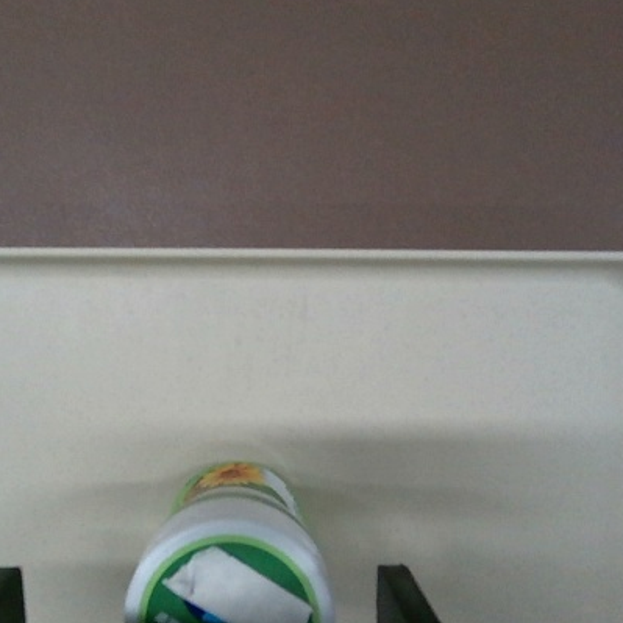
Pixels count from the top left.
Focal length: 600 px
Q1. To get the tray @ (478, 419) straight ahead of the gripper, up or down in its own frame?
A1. up

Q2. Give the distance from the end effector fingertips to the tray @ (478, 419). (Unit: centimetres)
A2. 13.5 cm

